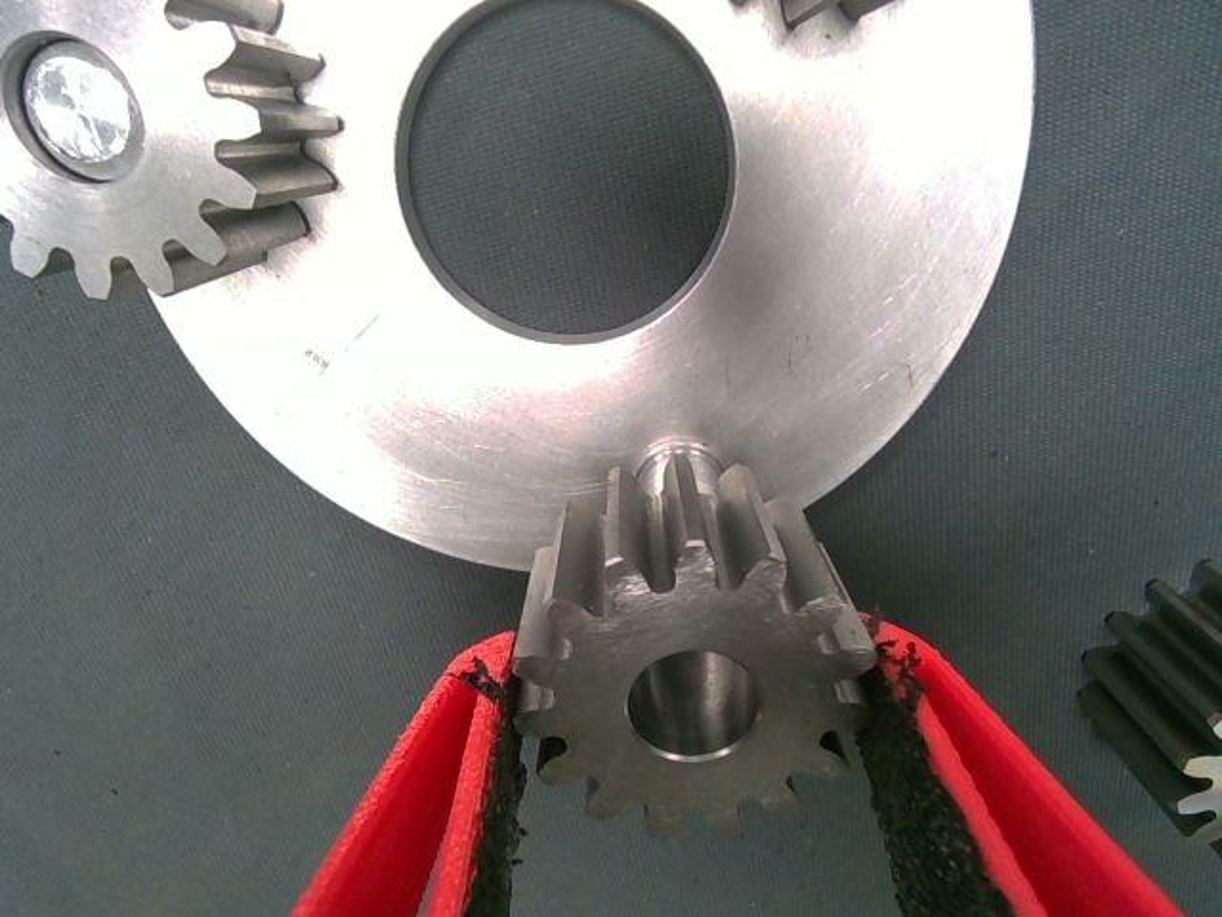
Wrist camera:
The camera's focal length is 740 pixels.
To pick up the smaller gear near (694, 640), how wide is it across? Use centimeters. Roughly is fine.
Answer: It measures about 4cm.
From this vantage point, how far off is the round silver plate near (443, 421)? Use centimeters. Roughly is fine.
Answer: It's about 12cm away.
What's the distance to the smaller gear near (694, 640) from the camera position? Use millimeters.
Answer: Roughly 78mm.
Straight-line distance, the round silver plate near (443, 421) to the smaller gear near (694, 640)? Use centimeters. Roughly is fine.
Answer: 6cm
